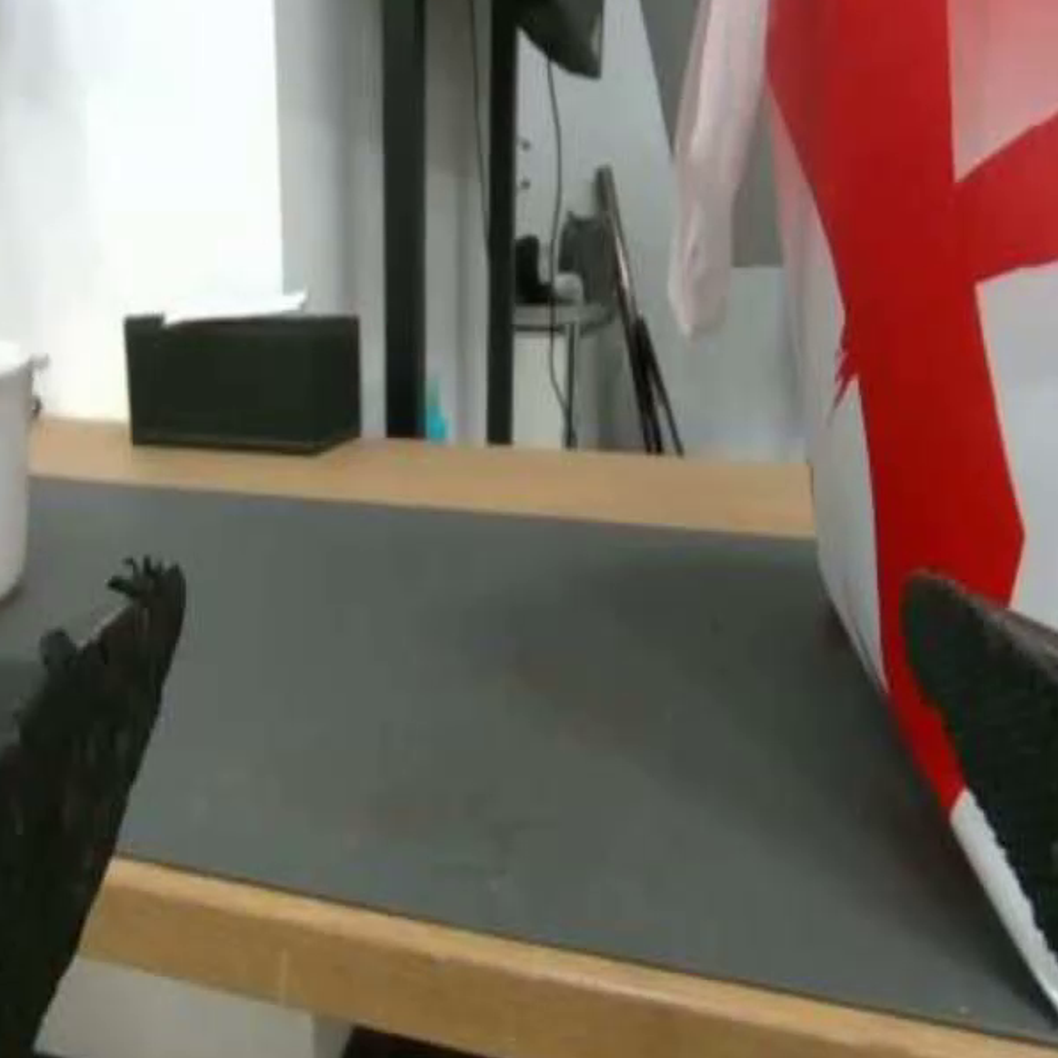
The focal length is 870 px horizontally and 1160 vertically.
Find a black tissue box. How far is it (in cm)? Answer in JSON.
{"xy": [270, 383], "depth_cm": 81.6}
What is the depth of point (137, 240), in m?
0.962
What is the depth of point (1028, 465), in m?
0.210
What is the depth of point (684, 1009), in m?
0.237
